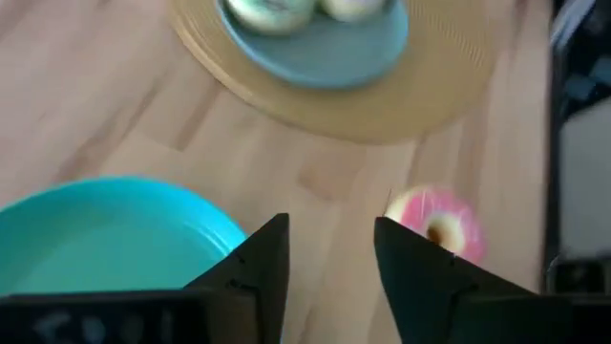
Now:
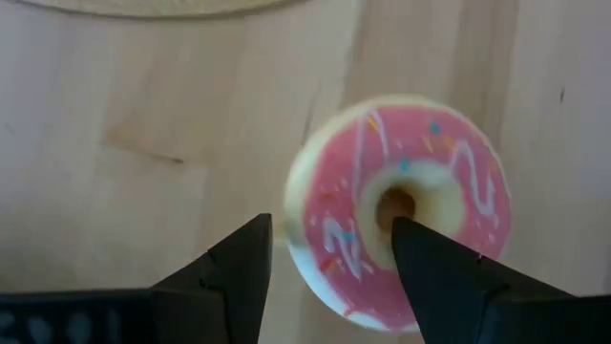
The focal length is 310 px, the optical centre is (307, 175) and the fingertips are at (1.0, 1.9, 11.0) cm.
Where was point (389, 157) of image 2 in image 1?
[434, 209]
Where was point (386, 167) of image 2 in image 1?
[435, 211]
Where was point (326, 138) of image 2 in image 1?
[407, 198]
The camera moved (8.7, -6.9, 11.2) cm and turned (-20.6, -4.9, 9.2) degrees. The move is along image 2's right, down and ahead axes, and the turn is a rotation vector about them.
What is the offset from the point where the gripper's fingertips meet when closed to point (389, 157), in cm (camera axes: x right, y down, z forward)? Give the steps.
Same point in image 1: (434, 209)
Lens distortion: small
Corrected for the turn = (434, 209) rotated by (20.6, 4.9, -9.2) degrees = (467, 70)
Parallax in y = 70 - 157 = -87 px
Pixels from centre = 70 - 175 = -105 px
Depth = (focal length × move down - pixels from centre × move ahead) / parallax = (310 × (-6.9) - (-105) × 11.2) / (-87) = (-2139 - (-1176)) / (-87) = -963 / (-87) = 11.1 cm
Right of the camera = (x - centre x) × depth / focal length = (389 - 307) × 11.1 / 310 = 2.9 cm
Down from the camera = (y - centre y) × depth / focal length = (157 - 175) × 11.1 / 310 = -0.6 cm
From the fingertips = (right, down, depth) - fingertips = (2.9, -0.6, 11.1) - (1.0, 1.9, 11.0) = (1.9, -2.5, 0.1) cm
Would closing now pinch that exact spot? no
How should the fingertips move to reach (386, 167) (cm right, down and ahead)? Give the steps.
Same point in image 1: (435, 211)
Lens distortion: small
Corrected for the turn = (435, 211) rotated by (20.6, 4.9, -9.2) degrees = (468, 72)
Parallax in y = 72 - 167 = -95 px
Pixels from centre = 72 - 175 = -103 px
Depth = (focal length × move down - pixels from centre × move ahead) / parallax = (310 × (-6.9) - (-103) × 11.2) / (-95) = (-2139 - (-1153.6)) / (-95) = -985.4 / (-95) = 10.4 cm
Right of the camera = (x - centre x) × depth / focal length = (386 - 307) × 10.4 / 310 = 2.7 cm
Down from the camera = (y - centre y) × depth / focal length = (167 - 175) × 10.4 / 310 = -0.3 cm
From the fingertips = (right, down, depth) - fingertips = (2.7, -0.3, 10.4) - (1.0, 1.9, 11.0) = (1.7, -2.2, -0.6) cm
Would closing now pinch that exact spot? no
